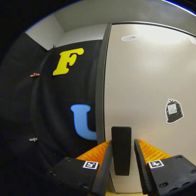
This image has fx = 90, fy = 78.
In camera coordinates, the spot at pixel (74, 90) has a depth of 712 millimeters.
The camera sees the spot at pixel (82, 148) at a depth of 633 millimeters.
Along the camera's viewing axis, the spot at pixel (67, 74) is 752 millimeters out.
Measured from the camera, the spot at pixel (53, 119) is 718 millimeters away.
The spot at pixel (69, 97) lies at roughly 713 millimeters from the camera.
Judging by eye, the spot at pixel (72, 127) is 664 millimeters from the camera.
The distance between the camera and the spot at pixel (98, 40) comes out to 750 millimeters.
